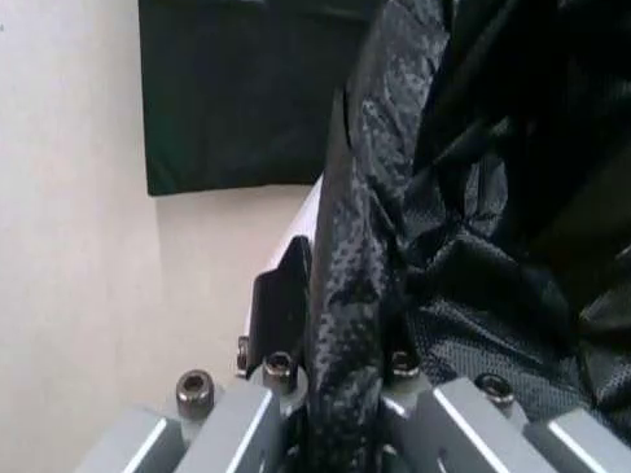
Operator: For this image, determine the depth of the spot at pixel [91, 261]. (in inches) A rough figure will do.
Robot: The depth is 15 inches.
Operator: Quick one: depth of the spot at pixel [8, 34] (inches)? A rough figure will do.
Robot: It's roughly 12 inches from the lens.
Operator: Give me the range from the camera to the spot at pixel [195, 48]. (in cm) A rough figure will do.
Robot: Estimated at 31 centimetres.
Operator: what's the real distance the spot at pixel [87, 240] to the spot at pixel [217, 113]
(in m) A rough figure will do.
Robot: 0.16 metres
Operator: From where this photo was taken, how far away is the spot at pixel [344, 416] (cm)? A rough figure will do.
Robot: I'd estimate 9 centimetres.
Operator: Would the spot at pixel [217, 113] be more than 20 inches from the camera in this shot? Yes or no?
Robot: No.
